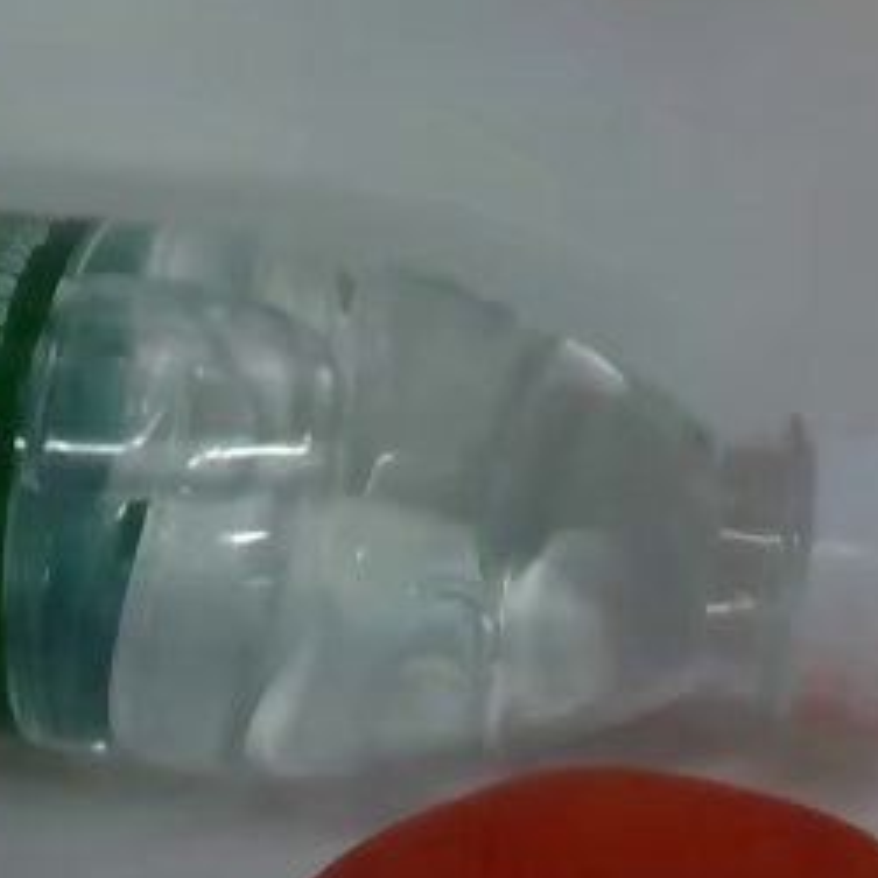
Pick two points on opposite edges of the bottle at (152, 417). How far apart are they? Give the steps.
Physical size ≈ 5.8 cm
Edge pixels: (113, 751), (175, 226)
Size in the image = √((175 - 113)² + (751 - 226)²) = 529 px
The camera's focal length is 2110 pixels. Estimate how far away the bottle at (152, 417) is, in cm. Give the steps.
Depth = focal length · physical size / size in the image = 2110 · 5.8 / 529 = 23.1 cm
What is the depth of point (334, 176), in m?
0.293
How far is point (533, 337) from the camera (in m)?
0.237
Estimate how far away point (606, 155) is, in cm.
28.8
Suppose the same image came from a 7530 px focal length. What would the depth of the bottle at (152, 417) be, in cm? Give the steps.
Depth = focal length · physical size / size in the image = 7530 · 5.8 / 529 = 82.6 cm
